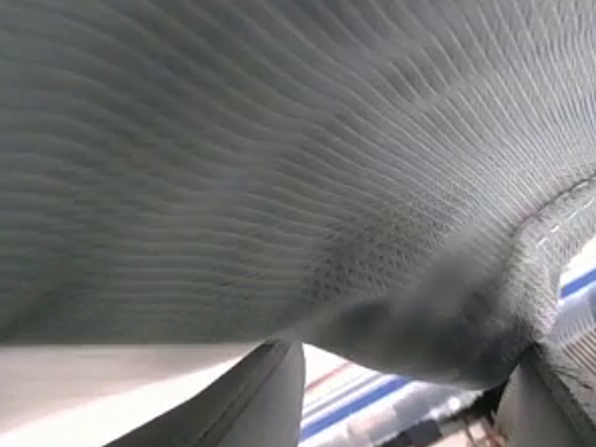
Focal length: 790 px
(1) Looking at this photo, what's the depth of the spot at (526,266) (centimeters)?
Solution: 12.6
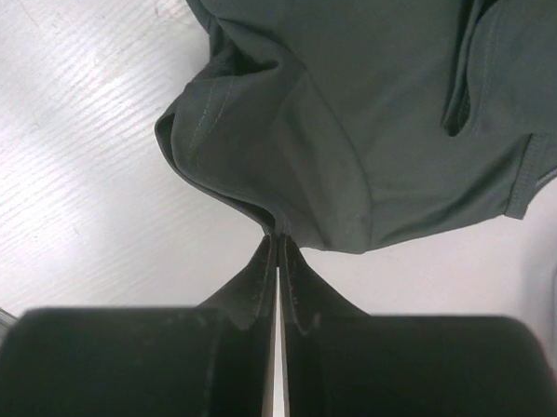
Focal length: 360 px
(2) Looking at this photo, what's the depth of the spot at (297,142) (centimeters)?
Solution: 21.7
